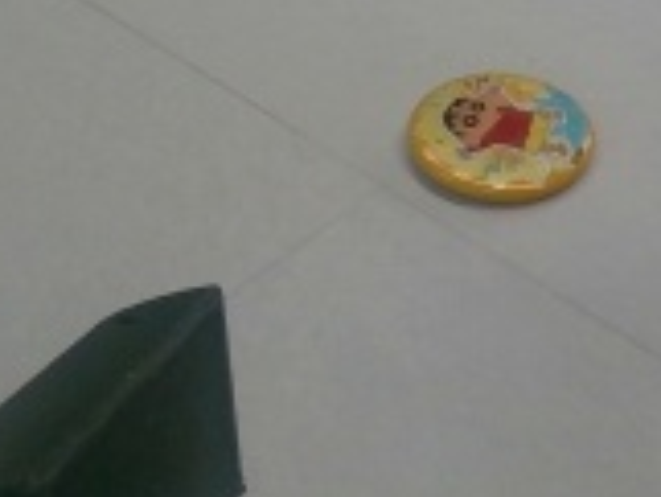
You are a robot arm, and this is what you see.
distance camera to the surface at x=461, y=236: 20 centimeters
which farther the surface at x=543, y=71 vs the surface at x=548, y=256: the surface at x=543, y=71
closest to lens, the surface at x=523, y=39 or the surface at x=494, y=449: the surface at x=494, y=449
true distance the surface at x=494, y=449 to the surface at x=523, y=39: 13 centimeters
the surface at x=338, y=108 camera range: 23 centimeters
